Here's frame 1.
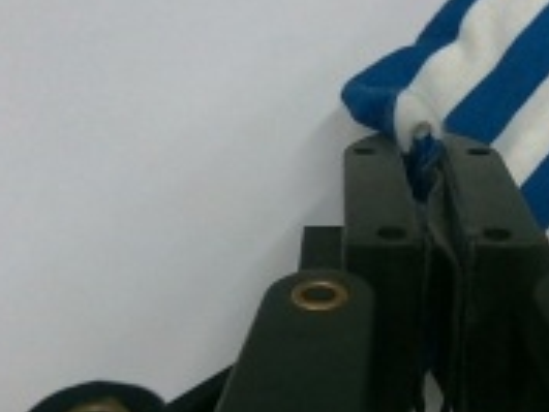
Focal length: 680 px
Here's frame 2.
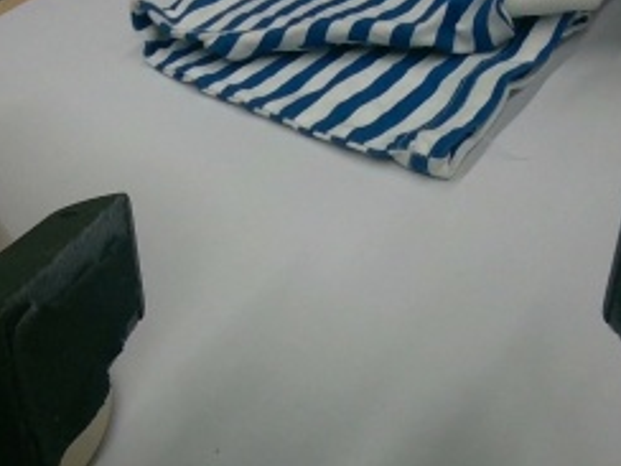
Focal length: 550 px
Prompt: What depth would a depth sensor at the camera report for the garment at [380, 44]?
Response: about 9.7 in

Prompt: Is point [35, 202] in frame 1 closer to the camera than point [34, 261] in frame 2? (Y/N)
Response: N

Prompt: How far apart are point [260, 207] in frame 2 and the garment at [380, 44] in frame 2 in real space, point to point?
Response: about 3.9 in

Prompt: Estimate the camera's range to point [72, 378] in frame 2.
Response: about 2.9 in

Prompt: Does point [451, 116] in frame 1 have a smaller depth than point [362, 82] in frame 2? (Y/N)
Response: Y

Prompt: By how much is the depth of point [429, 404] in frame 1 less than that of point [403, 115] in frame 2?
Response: 5.1 in

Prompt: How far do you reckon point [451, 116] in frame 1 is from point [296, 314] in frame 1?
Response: about 2.8 in

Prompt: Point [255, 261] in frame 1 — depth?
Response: about 4.7 in

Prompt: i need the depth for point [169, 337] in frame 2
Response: about 6.8 in

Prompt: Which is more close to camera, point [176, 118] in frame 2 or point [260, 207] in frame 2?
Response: point [260, 207] in frame 2

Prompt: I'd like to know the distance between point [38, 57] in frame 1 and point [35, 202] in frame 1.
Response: about 1.4 in

